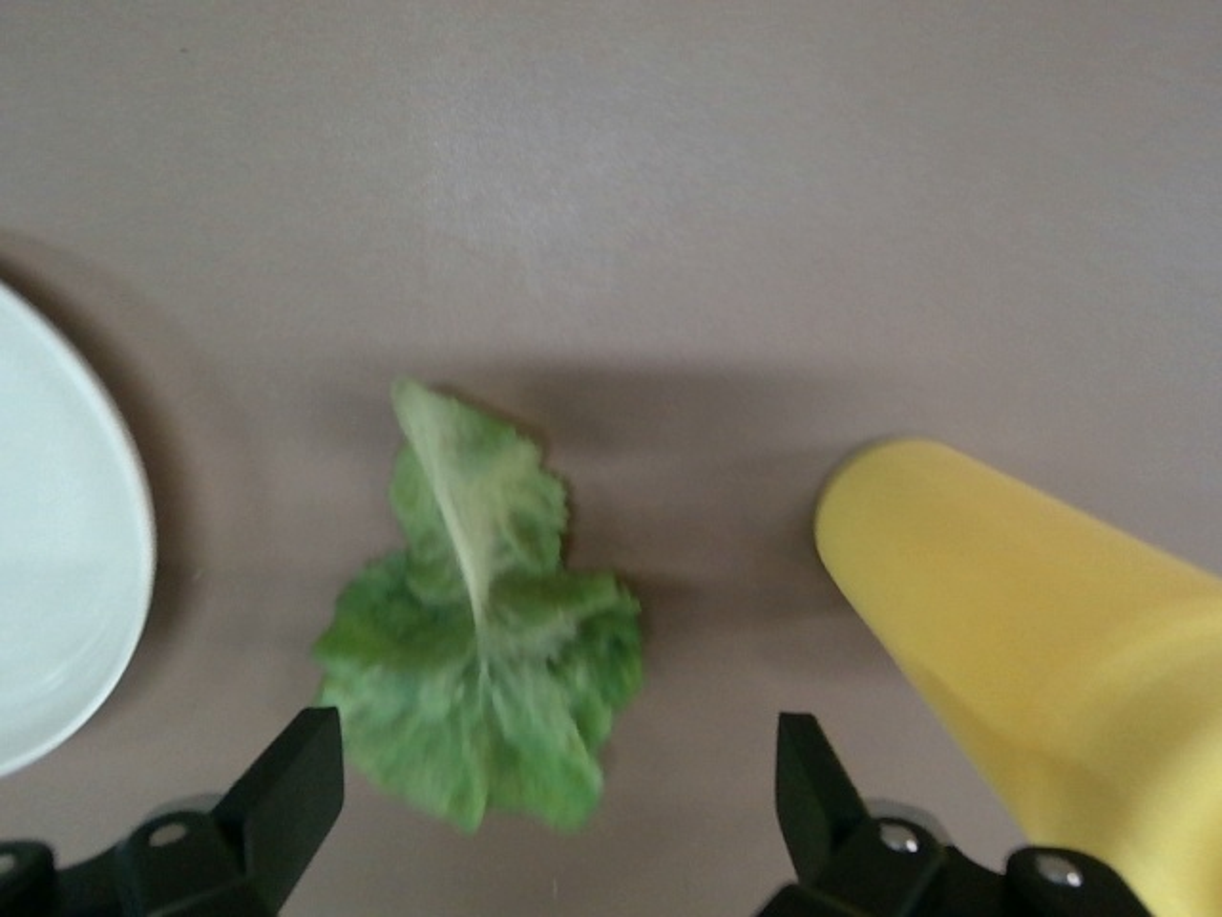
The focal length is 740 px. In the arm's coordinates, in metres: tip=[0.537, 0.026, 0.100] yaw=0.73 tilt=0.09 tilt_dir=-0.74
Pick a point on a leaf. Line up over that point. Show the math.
Leaf: at (482, 663)
Going straight down, the gripper lands at: (579, 573)
Error right in the image ≈ -0.034 m
Error up in the image ≈ -0.030 m
Image right, in the arm's axes = (cos(yaw), sin(yaw)) = (cos(0.73), sin(0.73)) = (0.745, 0.667)
Image up, in the arm's axes = (-sin(yaw), cos(yaw)) = (-0.667, 0.745)
Move = error right × image right + error up × image up = -0.034 × (0.745, 0.667) + (-0.030) × (-0.667, 0.745) = (-0.005, -0.045) m
New position = tip + move = (0.537, 0.026) + (-0.005, -0.045) = (0.532, -0.019) m
Distance to move = √((-0.005)² + (-0.045)²) = 0.045 m
Lined up before the move (within 0.02 m)? 0.045 ≥ 0.02, so no
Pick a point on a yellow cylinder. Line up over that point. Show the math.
Yellow cylinder: at (1054, 639)
Going straight down, the gripper lands at: (579, 573)
Error right in the image ≈ 0.093 m
Error up in the image ≈ 0.029 m, after correcting for the viewing angle (in raw pixels, the point is below the landing spot)
Image right, in the arm's axes = (cos(yaw), sin(yaw)) = (cos(0.73), sin(0.73)) = (0.745, 0.667)
Image up, in the arm's axes = (-sin(yaw), cos(yaw)) = (-0.667, 0.745)
Move = error right × image right + error up × image up = 0.093 × (0.745, 0.667) + 0.029 × (-0.667, 0.745) = (0.050, 0.084) m
New position = tip + move = (0.537, 0.026) + (0.050, 0.084) = (0.587, 0.110) m
Distance to move = √(0.050² + 0.084²) = 0.098 m
Lined up before the move (within 0.02 m)? 0.098 ≥ 0.02, so no
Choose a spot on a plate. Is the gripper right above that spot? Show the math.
Plate: at (79, 545)
Going straight down, the gripper lands at: (579, 573)
Error right in the image ≈ -0.177 m
Error up in the image ≈ 0.012 m
Image right, in the arm's axes = (cos(yaw), sin(yaw)) = (cos(0.73), sin(0.73)) = (0.745, 0.667)
Image up, in the arm's axes = (-sin(yaw), cos(yaw)) = (-0.667, 0.745)
Move = error right × image right + error up × image up = -0.177 × (0.745, 0.667) + 0.012 × (-0.667, 0.745) = (-0.140, -0.109) m
New position = tip + move = (0.537, 0.026) + (-0.140, -0.109) = (0.397, -0.083) m
Distance to move = √((-0.140)² + (-0.109)²) = 0.177 m
Lined up (within 0.02 m)? 0.177 ≥ 0.02, so no
